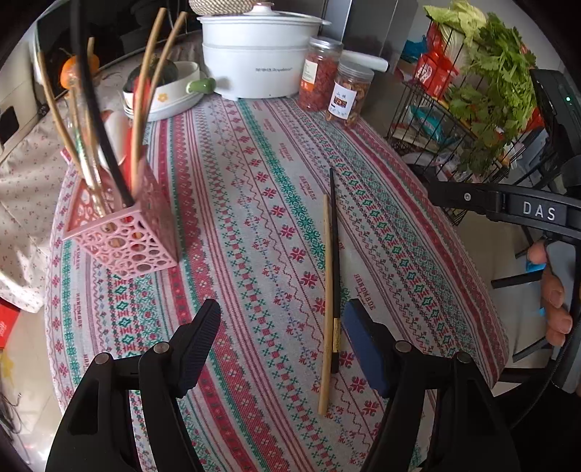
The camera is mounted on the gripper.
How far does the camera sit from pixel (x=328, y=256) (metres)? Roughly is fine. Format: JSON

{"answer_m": 0.23}

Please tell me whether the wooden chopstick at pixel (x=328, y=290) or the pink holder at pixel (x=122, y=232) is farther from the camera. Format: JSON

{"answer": "wooden chopstick"}

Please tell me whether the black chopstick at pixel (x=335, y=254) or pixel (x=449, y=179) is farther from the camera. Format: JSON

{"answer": "pixel (x=449, y=179)"}

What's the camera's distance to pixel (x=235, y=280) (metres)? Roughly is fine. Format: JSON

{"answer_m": 0.21}

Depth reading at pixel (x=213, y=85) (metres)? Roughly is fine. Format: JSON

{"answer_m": 0.29}

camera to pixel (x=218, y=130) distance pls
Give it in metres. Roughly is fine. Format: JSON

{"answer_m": 0.31}

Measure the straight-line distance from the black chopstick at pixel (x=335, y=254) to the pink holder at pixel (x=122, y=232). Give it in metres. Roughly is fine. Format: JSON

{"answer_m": 0.20}

